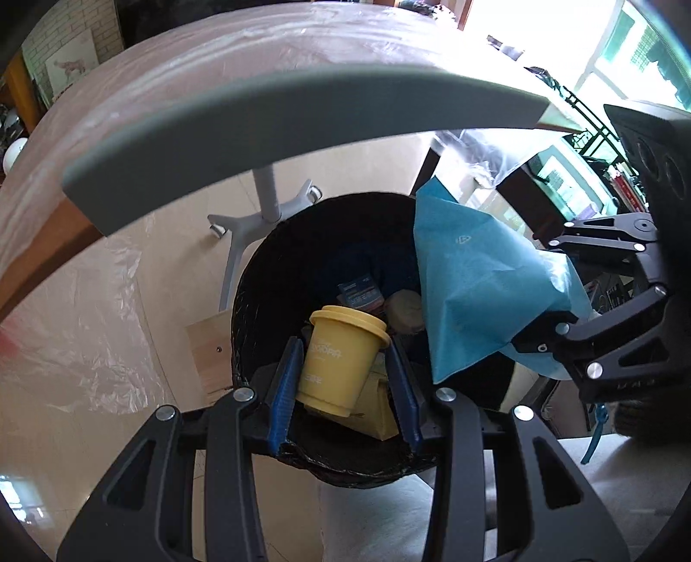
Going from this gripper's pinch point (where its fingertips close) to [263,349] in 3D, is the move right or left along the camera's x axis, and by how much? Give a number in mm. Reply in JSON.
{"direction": "left", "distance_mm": 57}

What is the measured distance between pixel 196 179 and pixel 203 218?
992 mm

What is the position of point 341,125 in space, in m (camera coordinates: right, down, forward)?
(-0.001, -0.060, 0.087)

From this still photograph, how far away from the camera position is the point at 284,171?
1.045 m

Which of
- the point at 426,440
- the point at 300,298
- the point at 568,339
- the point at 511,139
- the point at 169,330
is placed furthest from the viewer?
the point at 169,330

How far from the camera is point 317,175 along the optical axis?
3.468 feet

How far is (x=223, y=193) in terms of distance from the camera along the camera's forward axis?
0.968m

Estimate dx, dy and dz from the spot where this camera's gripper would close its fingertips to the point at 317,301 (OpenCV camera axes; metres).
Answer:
(-0.025, -0.018, 0.121)

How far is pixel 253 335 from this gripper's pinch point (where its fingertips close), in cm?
7.2

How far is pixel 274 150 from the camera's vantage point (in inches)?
3.33

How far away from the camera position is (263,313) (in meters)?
0.187

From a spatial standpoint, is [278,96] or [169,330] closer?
[278,96]

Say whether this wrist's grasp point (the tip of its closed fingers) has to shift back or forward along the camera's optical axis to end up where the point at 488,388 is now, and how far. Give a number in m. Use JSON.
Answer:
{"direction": "forward", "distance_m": 0.048}

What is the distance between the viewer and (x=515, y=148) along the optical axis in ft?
1.142

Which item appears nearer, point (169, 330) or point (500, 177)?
point (500, 177)

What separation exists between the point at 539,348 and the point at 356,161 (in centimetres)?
118.2

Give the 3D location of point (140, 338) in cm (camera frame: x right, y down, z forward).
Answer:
(-29.8, 8.0, 29.9)

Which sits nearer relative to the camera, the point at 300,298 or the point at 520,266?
the point at 520,266

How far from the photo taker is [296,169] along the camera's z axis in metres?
1.061

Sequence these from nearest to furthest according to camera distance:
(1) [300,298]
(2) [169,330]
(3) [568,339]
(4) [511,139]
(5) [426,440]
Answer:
(5) [426,440], (3) [568,339], (1) [300,298], (4) [511,139], (2) [169,330]

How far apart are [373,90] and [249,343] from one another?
0.154 m

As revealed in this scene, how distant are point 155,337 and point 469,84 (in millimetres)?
962

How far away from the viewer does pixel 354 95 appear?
76mm

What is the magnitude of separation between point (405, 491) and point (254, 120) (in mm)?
316

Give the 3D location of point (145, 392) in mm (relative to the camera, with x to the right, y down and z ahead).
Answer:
(-251, 138, 245)

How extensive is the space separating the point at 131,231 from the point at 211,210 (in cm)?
62.7

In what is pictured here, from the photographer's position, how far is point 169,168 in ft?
0.218
